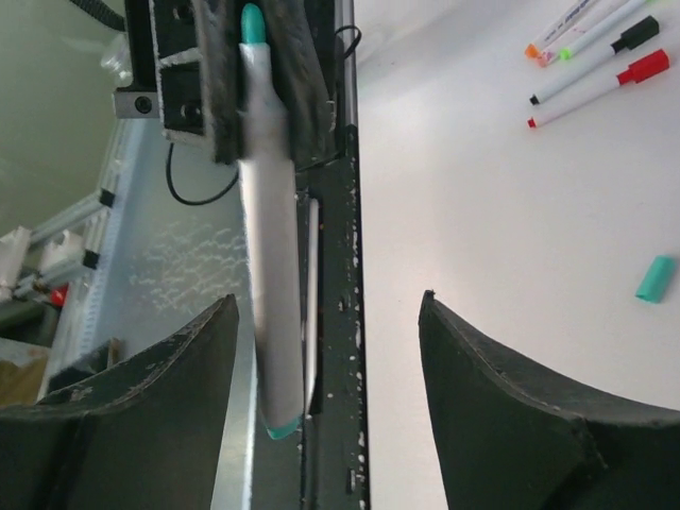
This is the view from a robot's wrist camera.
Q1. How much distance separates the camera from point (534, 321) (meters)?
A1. 0.334

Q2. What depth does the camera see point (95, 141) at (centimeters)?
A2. 191.3

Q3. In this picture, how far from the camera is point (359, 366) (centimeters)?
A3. 40.2

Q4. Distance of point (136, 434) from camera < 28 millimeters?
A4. No.

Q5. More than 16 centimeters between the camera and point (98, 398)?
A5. No.

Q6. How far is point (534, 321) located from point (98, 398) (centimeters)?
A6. 32.0

